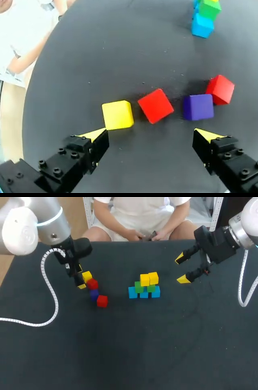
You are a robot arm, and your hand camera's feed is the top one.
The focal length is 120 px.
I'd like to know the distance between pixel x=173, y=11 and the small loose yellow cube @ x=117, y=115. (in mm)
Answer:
211
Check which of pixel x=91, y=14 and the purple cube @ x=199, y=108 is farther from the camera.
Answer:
pixel x=91, y=14
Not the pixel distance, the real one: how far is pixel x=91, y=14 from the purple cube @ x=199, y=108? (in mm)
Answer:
269
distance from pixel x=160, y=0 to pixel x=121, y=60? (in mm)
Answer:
165
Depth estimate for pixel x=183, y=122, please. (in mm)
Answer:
146
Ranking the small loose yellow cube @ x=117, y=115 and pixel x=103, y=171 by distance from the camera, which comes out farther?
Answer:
pixel x=103, y=171
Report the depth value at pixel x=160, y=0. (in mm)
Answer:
180
